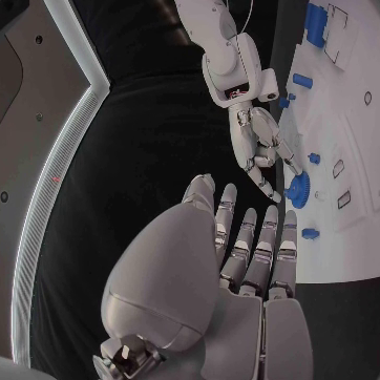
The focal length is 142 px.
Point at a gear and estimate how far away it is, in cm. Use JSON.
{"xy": [300, 191], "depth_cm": 22.1}
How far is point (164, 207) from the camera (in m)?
0.671
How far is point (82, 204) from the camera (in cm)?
87.0
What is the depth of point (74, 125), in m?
1.086
